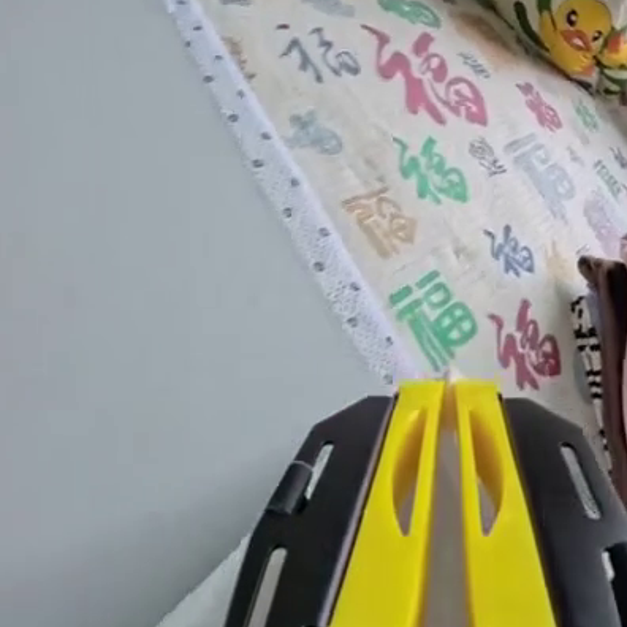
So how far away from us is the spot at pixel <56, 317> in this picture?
32.7 cm.

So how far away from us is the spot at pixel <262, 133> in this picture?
47.7 cm.

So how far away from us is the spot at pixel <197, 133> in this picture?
44.2 cm.

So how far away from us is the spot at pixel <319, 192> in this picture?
47.9 cm.

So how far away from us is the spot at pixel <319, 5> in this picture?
62.1 cm.

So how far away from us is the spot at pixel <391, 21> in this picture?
68.0 cm.

